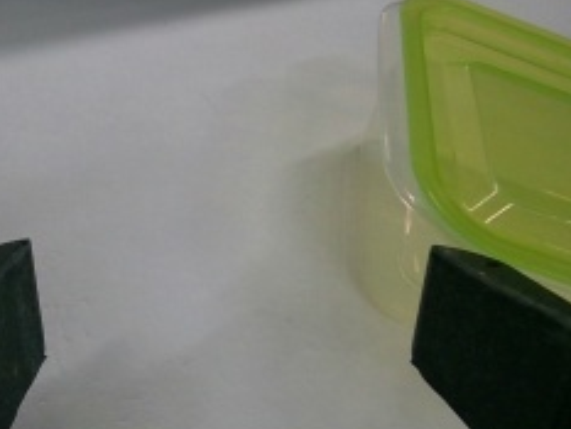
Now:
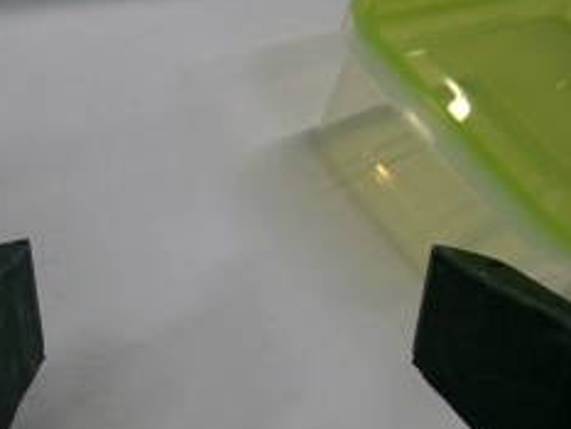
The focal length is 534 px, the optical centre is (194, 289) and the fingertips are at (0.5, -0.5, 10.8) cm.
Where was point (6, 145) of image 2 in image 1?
[28, 180]
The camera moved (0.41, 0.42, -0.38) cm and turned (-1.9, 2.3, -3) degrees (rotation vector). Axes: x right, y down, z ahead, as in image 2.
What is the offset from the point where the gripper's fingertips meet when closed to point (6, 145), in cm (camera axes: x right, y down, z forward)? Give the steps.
Match in image 1: (28, 180)
Lens distortion: small
Corrected for the turn = (28, 180) rotated by (1.9, -2.3, 3) degrees = (9, 151)
Parallax in y = 151 - 145 = 6 px, too small to triangulate
Estimated depth ≈ 15.5 cm
Right of the camera = (x - centre x) * depth / focal length = (6 - 194) * 15.5 / 534 = -5.5 cm
Down from the camera = (y - centre y) * depth / focal length = (145 - 289) * 15.5 / 534 = -4.2 cm
From the fingertips = (right, down, depth) - fingertips = (-5.5, -4.2, 15.5) - (0.5, -0.5, 10.8) = (-6.0, -3.7, 4.7) cm
Between the fingers? no
